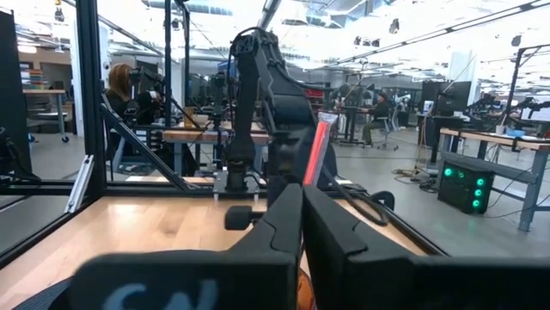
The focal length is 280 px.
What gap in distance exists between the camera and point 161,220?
616 millimetres

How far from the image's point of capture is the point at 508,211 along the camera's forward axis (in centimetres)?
295.1

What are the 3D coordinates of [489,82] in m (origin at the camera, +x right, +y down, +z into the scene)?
(3.384, -1.112, 4.314)

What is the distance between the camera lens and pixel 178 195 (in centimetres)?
76.9

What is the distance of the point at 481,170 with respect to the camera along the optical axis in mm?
2890

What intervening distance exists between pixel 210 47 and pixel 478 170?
4.29m

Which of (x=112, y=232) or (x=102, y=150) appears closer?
(x=112, y=232)

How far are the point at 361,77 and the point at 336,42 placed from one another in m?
0.81

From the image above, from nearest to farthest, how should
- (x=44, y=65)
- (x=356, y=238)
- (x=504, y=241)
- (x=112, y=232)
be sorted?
(x=356, y=238)
(x=112, y=232)
(x=504, y=241)
(x=44, y=65)

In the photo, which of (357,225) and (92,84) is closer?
(357,225)

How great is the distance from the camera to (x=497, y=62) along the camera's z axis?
417.9 cm

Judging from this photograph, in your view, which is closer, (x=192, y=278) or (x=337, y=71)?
(x=192, y=278)

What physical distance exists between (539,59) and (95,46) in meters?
5.52

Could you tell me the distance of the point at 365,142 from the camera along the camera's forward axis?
5.32 meters

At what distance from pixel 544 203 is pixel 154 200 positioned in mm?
3636

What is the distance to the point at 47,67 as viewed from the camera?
15.292 ft

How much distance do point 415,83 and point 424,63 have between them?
0.40 meters

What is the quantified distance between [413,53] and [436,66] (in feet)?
1.54

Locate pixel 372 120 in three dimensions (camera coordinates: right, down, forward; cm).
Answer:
(188.9, -63.3, 530.6)

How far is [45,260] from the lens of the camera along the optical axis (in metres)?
0.45

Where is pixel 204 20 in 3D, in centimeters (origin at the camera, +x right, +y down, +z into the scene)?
(-112.0, -216.2, 450.4)

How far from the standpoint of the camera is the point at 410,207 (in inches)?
118.48

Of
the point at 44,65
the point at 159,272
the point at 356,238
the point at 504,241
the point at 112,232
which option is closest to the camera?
the point at 159,272
